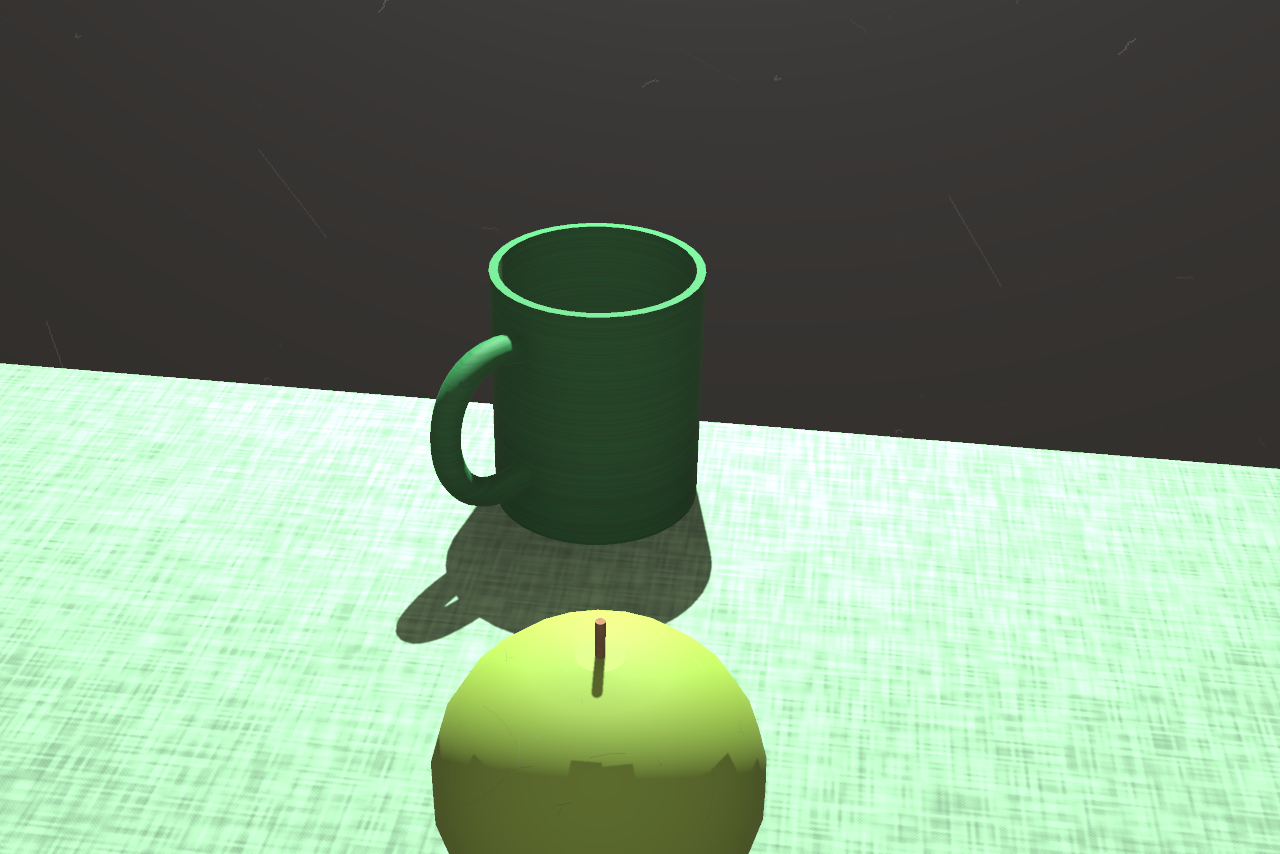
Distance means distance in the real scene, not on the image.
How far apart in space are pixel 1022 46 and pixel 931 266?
10.8 cm

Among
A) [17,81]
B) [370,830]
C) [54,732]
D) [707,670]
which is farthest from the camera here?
[17,81]

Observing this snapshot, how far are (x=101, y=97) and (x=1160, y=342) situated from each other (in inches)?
19.89

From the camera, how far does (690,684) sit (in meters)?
0.367

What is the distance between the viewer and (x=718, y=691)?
0.371 metres

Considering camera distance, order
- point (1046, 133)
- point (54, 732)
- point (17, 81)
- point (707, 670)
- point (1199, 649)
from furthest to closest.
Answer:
point (17, 81) → point (1046, 133) → point (1199, 649) → point (54, 732) → point (707, 670)

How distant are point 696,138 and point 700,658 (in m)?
0.376

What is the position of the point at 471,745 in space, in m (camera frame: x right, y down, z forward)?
(-0.039, 0.073, 0.361)

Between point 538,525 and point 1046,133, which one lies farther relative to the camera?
point 1046,133

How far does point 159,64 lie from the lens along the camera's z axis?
719mm

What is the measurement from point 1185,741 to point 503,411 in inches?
9.35

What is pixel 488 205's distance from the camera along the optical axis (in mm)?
735

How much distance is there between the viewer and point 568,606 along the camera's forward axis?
0.506 meters

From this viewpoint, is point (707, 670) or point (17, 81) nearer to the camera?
point (707, 670)

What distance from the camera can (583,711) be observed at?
35.5 cm

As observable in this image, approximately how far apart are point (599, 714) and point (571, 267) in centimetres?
23.6

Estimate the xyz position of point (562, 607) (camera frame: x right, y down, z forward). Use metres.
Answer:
(-0.025, 0.058, 0.506)

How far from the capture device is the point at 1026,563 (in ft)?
1.742

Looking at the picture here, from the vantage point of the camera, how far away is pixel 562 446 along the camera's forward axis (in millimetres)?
517

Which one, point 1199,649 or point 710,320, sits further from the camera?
point 710,320

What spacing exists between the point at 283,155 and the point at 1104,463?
1.303 feet

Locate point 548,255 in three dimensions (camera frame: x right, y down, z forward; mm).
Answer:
(-32, -60, 549)

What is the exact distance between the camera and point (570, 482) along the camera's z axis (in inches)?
20.60
